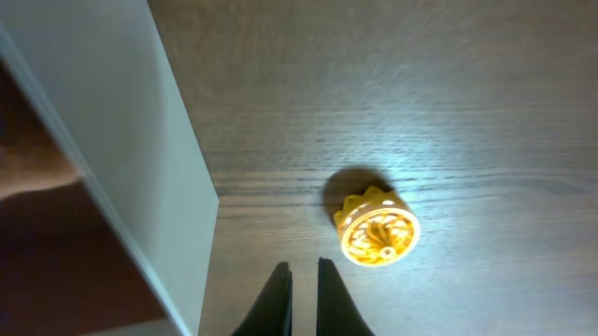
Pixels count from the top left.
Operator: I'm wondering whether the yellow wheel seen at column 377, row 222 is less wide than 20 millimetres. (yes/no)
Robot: no
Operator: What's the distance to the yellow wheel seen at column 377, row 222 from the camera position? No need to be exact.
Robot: 185 millimetres.
